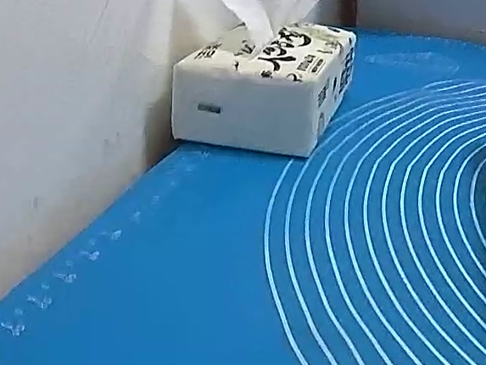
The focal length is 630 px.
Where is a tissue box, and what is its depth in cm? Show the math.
Position in the image: (271, 98)
Edges: (253, 150), (265, 44)
Apparent size = √((265 - 253)² + (150 - 44)²) = 107 px
True size ≈ 6.6 cm
Distance from the camera = focal length × true size / apparent size = 630 × 6.6 / 107 = 38.9 cm
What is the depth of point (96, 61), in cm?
31.9
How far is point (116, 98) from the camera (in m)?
0.34
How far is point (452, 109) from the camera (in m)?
0.46
